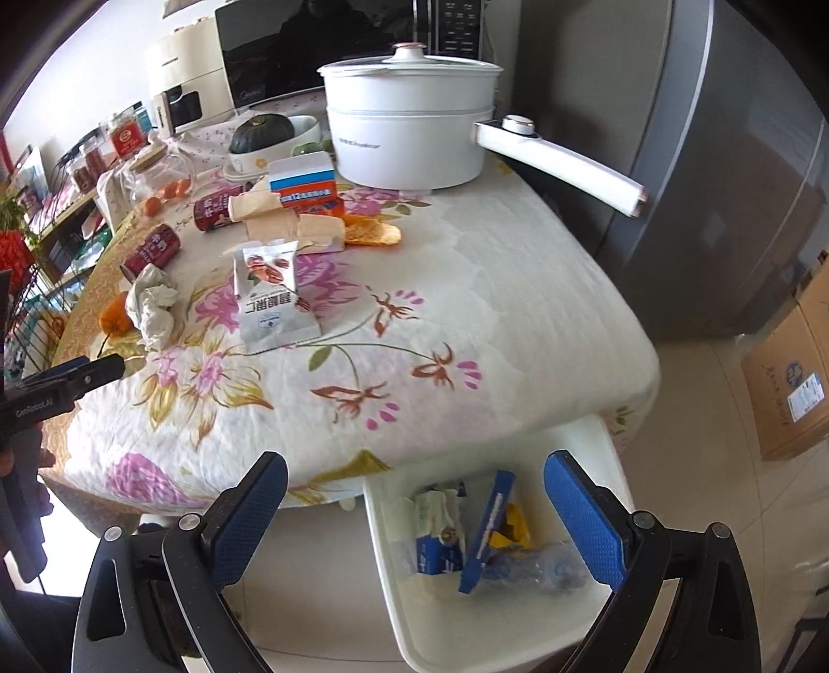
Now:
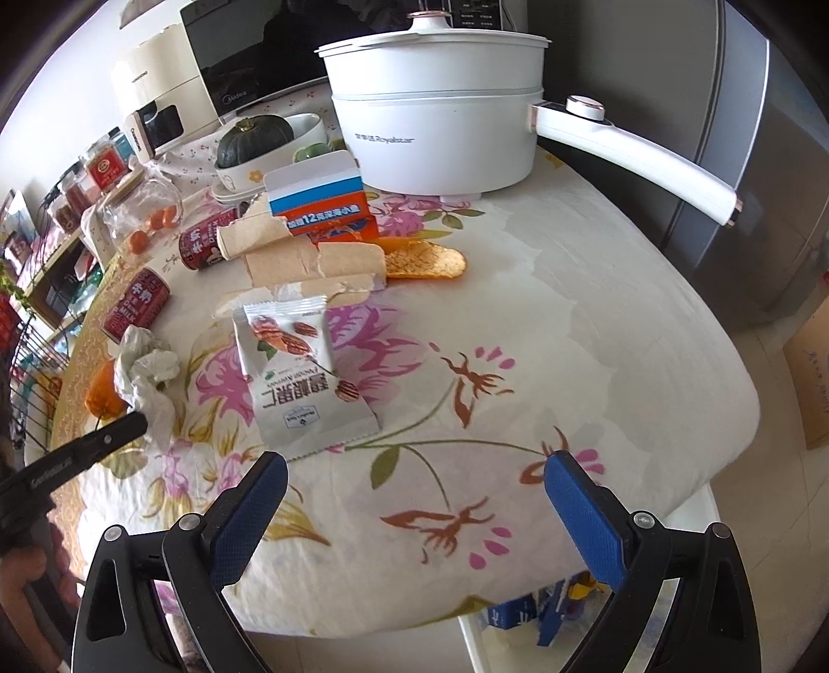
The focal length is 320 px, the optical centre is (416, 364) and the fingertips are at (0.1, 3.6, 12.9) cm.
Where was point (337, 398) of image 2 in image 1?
[295, 308]
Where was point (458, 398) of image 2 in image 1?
[378, 319]
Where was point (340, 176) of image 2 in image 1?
[320, 169]
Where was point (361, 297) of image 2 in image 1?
[322, 249]
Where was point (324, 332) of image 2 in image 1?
[294, 266]
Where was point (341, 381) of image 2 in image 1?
[299, 298]
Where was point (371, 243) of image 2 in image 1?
[337, 217]
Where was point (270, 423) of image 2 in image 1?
[248, 323]
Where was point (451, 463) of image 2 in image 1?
[365, 358]
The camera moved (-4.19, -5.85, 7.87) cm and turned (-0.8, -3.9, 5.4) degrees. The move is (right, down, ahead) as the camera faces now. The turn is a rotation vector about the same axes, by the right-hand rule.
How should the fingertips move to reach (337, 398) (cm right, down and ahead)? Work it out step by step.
Match in image 1: (295, 308)
Lens distortion: small
With the camera's turn undone = (295, 308) rotated by (0.8, 3.9, -5.4) degrees = (314, 315)
Parallax in y = 315 - 398 = -83 px
Pixels from centre = 315 - 364 = -49 px
Depth = (focal length * move down - pixels from centre * move ahead) / parallax = (320 * (-5.85) - (-49) * 7.87) / (-83) = (-1872 - (-385.63)) / (-83) = -1486.37 / (-83) = 17.9 cm
Right of the camera = (x - centre x) * depth / focal length = (337 - 416) * 17.9 / 320 = -4.4 cm
Down from the camera = (y - centre y) * depth / focal length = (398 - 364) * 17.9 / 320 = 1.9 cm
Offset = (right, down, depth) - fingertips = (-4.4, 1.9, 17.9) - (0.1, 3.6, 12.9) = (-4.5, -1.7, 5.0) cm
Would the fingertips close on that exact spot? no
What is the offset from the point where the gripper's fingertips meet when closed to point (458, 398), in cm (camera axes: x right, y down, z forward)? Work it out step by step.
Match in image 1: (378, 319)
Lens distortion: small
With the camera's turn undone = (378, 319) rotated by (0.8, 3.9, -5.4) degrees = (396, 317)
Parallax in y = 317 - 398 = -81 px
Pixels from centre = 317 - 364 = -47 px
Depth = (focal length * move down - pixels from centre * move ahead) / parallax = (320 * (-5.85) - (-47) * 7.87) / (-81) = (-1872 - (-369.89)) / (-81) = -1502.11 / (-81) = 18.5 cm
Right of the camera = (x - centre x) * depth / focal length = (458 - 416) * 18.5 / 320 = 2.4 cm
Down from the camera = (y - centre y) * depth / focal length = (398 - 364) * 18.5 / 320 = 2.0 cm
Offset = (right, down, depth) - fingertips = (2.4, 2.0, 18.5) - (0.1, 3.6, 12.9) = (2.3, -1.6, 5.6) cm
Would the fingertips close on that exact spot? no
